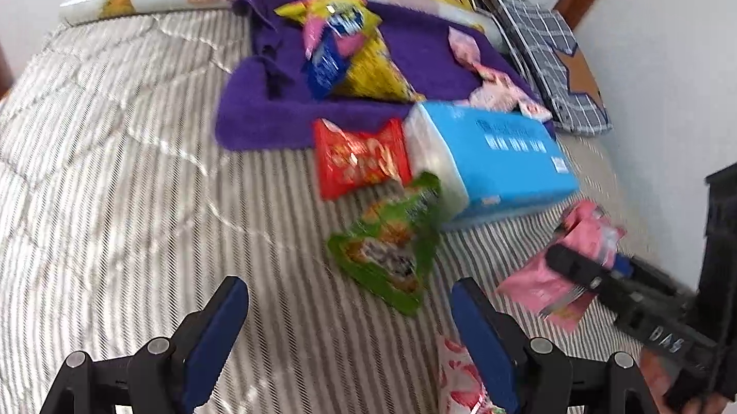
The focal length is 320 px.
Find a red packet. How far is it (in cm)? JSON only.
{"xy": [361, 157], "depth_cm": 21.4}
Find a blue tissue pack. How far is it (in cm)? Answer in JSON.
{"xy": [500, 154], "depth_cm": 20.9}
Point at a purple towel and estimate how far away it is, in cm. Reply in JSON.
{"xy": [262, 118], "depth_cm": 20.3}
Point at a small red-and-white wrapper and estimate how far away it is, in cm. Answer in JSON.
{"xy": [459, 386], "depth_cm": 16.0}
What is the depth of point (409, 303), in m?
0.187
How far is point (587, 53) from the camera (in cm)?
54.8
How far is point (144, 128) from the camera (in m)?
0.204
